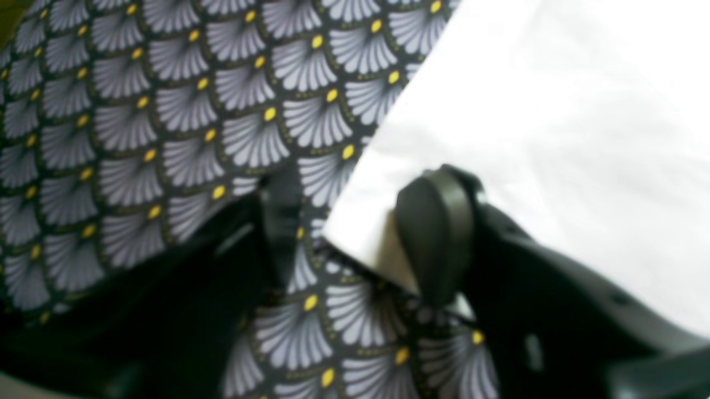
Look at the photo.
- viewer distance to the spot at pixel (606, 291): 56 mm
- estimated depth of the spot at pixel (282, 141): 131 mm
- the spot at pixel (440, 261) z distance from camera: 86 mm
- sensor-to-spot at pixel (645, 353) distance: 46 mm
- the spot at pixel (606, 291) ↔ the spot at pixel (440, 261) distance: 38 mm
- true distance the spot at pixel (282, 141) to the spot at pixel (645, 353): 126 mm
- the spot at pixel (386, 30) camera depth: 138 mm
- the spot at pixel (304, 155) observed depth: 130 mm
